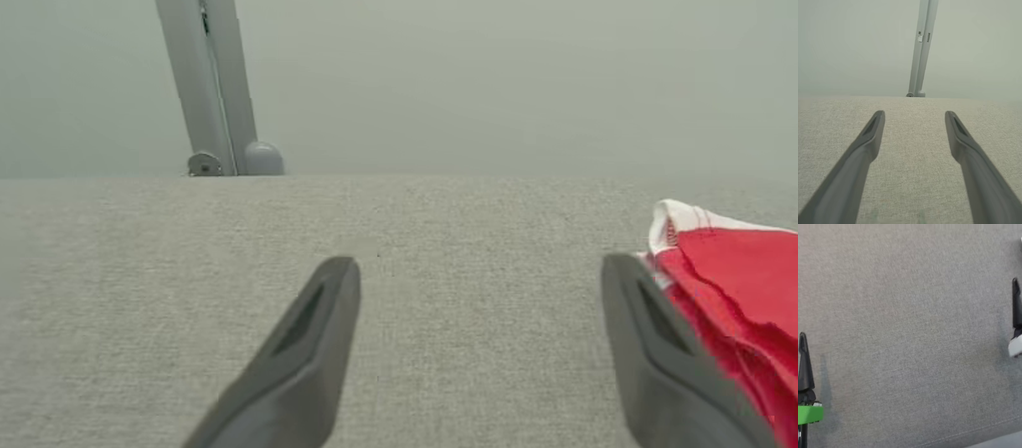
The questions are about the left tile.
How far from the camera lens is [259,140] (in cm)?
71.0

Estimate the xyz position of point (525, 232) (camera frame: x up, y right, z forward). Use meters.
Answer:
(-0.005, 0.068, 0.324)

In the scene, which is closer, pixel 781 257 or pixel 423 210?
pixel 781 257

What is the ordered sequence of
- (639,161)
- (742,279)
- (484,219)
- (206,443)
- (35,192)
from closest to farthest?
(206,443)
(742,279)
(484,219)
(35,192)
(639,161)

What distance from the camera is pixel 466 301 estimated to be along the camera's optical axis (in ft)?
0.90

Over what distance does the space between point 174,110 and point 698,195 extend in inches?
21.08

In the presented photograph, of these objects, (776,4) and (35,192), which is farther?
(776,4)

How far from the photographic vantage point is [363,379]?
0.23m

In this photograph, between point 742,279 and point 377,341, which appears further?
point 377,341

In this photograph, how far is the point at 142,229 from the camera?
13.00 inches

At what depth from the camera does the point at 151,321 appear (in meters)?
0.26

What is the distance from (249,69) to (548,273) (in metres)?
0.48

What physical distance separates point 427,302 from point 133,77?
1.684ft

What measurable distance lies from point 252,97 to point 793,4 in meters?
0.58

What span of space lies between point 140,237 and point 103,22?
401mm

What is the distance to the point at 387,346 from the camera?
24.9cm

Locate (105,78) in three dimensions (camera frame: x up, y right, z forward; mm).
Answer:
(150, -301, 659)

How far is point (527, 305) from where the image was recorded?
271 mm

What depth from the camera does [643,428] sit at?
0.08 meters

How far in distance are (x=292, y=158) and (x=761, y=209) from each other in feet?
1.65

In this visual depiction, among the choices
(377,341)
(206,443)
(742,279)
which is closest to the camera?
(206,443)

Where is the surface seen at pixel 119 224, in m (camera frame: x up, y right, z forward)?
(-0.001, -0.145, 0.333)

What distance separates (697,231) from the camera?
23.7 cm
